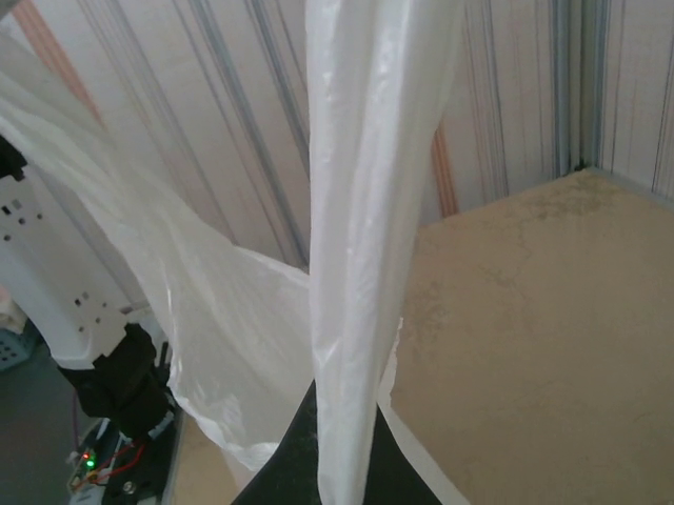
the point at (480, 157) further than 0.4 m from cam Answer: Yes.
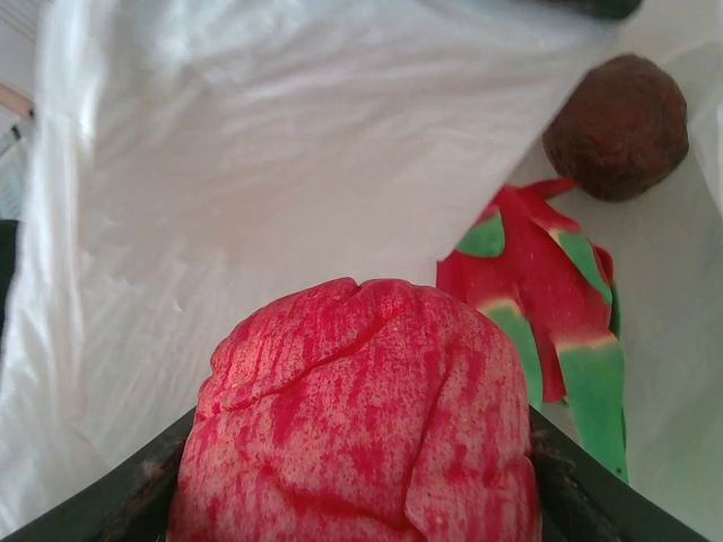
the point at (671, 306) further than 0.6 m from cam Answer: No.
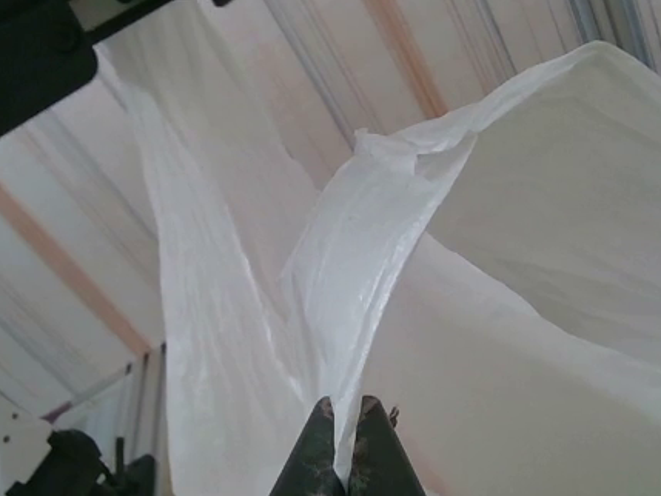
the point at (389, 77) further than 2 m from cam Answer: No.
